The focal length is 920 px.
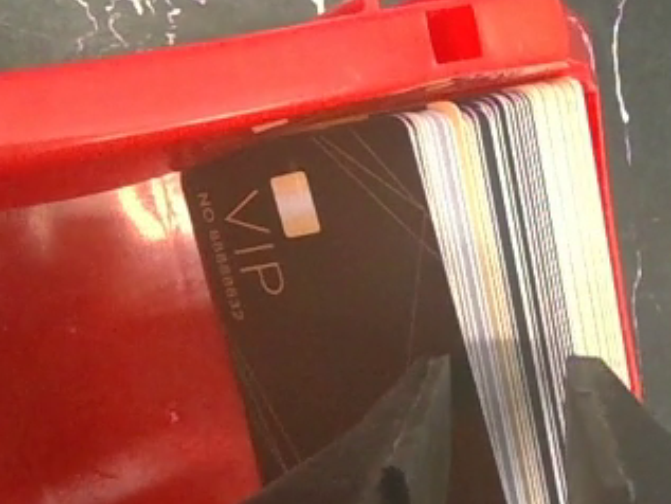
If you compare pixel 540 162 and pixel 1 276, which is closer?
pixel 540 162

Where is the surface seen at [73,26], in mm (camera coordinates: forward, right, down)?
(177, -46, -41)

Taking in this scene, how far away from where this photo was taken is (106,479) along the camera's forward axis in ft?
0.589

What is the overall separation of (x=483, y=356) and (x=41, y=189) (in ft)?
0.265

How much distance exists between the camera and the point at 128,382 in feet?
0.589

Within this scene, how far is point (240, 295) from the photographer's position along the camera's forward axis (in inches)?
6.98

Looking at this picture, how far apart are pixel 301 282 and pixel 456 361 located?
3.4cm

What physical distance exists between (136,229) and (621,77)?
0.121m

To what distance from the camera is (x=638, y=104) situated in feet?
0.729

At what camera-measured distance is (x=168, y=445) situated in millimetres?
183

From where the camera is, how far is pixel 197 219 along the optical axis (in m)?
0.179

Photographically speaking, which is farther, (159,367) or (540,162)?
(159,367)

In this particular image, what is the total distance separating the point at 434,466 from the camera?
0.396ft

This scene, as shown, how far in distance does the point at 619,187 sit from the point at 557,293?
89 mm

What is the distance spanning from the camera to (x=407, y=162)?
0.137 meters

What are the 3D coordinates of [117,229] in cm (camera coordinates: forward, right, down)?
(17.6, -3.8, -0.4)

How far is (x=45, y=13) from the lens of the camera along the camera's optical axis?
17.6cm

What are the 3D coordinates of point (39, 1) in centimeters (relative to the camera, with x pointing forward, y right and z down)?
(17.5, -5.1, -4.4)

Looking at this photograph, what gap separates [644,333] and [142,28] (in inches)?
5.44
